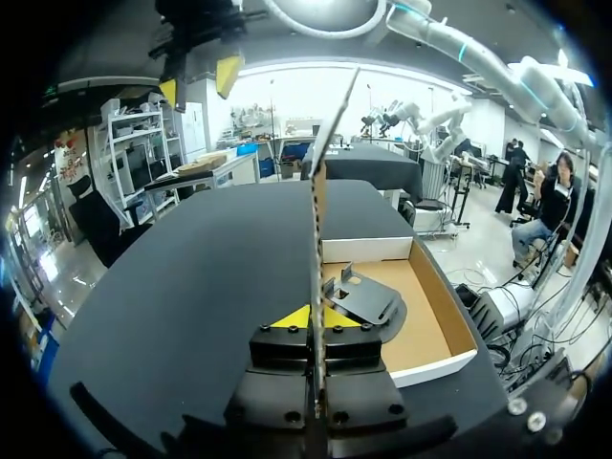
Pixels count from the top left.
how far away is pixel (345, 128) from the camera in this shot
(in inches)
~157.2 in

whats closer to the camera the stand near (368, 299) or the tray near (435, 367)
the tray

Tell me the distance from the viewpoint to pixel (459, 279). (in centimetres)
~120.8 cm

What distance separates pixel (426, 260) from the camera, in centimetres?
~25.2 cm

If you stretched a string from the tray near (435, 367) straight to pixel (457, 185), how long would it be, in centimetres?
~212.9 cm

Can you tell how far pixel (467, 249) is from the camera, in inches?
~60.0 in

